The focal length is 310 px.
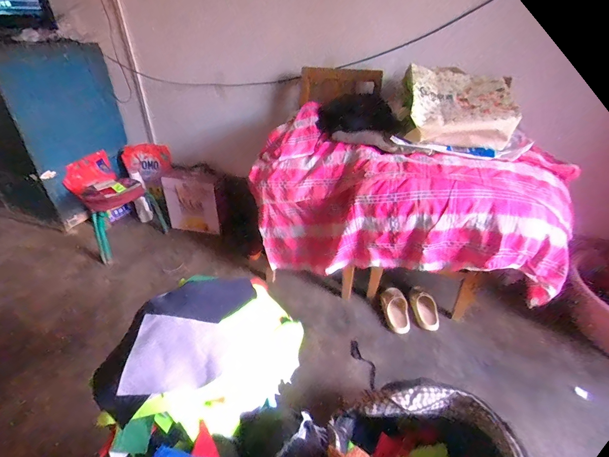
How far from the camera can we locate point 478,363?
1.084 m

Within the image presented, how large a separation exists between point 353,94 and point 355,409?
43.43 inches

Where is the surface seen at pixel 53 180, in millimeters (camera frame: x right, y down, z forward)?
(-1207, -231, 1508)

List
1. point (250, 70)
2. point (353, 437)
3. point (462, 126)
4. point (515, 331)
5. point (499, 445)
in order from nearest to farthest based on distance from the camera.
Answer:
point (499, 445) → point (353, 437) → point (462, 126) → point (515, 331) → point (250, 70)

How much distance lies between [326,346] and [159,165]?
138.1 cm

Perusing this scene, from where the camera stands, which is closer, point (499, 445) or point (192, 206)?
point (499, 445)

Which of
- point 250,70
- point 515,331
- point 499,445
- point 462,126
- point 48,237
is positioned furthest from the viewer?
point 48,237

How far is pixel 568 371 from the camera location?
1035mm

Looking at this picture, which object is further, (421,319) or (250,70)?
(250,70)

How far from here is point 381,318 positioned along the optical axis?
1233 mm

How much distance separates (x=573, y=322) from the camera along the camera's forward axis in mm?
1142

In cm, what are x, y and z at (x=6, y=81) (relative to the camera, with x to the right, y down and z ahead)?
(-142.1, -69.9, 149.7)

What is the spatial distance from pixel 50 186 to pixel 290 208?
1.236m

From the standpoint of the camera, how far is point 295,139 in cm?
113.3

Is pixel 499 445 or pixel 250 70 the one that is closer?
pixel 499 445

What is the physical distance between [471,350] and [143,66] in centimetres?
195.5

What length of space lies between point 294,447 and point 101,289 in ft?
3.873

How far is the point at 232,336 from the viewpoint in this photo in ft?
1.831

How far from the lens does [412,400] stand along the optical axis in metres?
0.785

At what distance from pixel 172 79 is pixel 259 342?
154.2cm

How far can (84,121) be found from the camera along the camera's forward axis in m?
1.710

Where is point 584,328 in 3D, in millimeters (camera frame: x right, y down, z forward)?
(1017, 364, 1139)

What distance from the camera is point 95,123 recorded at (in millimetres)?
1730
